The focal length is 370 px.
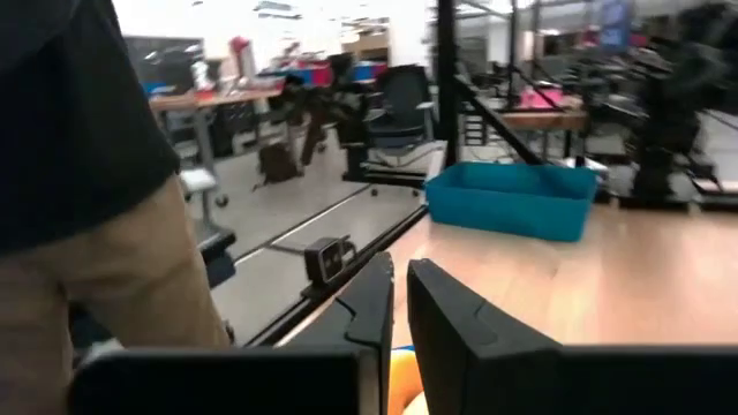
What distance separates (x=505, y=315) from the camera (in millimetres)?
68

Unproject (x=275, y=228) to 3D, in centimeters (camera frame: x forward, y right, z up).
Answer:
(277.1, -67.6, -16.7)

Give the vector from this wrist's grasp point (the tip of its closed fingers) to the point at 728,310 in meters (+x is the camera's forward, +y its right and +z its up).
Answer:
(0.264, 0.352, -0.086)

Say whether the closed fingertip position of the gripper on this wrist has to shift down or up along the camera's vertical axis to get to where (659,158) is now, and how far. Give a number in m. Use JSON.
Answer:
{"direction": "up", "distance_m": 0.097}

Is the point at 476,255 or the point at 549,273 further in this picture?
the point at 476,255

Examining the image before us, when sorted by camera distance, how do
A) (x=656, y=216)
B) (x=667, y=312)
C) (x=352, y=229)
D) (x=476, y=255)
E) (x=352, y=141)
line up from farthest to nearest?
(x=352, y=229), (x=352, y=141), (x=656, y=216), (x=476, y=255), (x=667, y=312)

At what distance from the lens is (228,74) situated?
3.974m

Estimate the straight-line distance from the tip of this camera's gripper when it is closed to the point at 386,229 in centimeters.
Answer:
53.3

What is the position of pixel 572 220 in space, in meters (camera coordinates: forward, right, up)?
(0.525, 0.290, -0.021)

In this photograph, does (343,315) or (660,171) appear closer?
(343,315)

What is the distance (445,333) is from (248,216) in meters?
3.161

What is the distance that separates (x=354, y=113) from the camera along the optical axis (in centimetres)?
90.0

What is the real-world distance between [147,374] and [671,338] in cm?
44.5

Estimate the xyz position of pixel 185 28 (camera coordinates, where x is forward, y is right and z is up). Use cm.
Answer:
(379.7, -185.2, 181.7)

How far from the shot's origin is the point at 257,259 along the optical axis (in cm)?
233.5

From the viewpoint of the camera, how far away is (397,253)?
0.555m

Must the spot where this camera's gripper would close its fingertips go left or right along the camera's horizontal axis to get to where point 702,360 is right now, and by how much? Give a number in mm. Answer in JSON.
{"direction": "right", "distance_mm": 21}

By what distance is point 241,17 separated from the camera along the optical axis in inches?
159.11

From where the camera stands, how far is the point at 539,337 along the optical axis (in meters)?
0.062

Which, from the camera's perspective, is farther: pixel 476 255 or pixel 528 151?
pixel 528 151

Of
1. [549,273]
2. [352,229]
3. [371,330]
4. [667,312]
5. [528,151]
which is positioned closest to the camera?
[371,330]

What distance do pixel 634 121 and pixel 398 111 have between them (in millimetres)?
2918

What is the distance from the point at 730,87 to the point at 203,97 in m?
3.721

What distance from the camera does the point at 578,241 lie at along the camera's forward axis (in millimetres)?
539

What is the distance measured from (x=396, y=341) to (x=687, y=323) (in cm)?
28.4

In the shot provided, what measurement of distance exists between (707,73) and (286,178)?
3816 mm

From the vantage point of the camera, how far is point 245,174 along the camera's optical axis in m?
3.944
